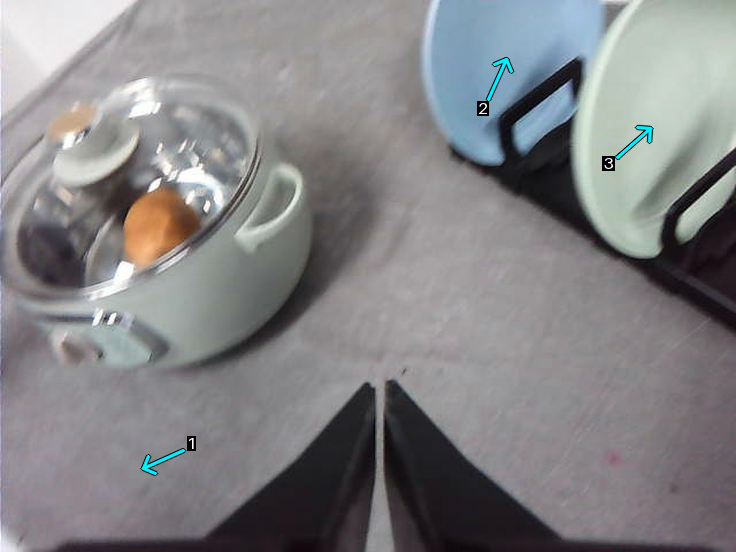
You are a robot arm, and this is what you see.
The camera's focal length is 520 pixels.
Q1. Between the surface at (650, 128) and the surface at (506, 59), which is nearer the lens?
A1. The surface at (650, 128).

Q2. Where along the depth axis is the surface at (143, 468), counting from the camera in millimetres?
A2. 424 mm from the camera.

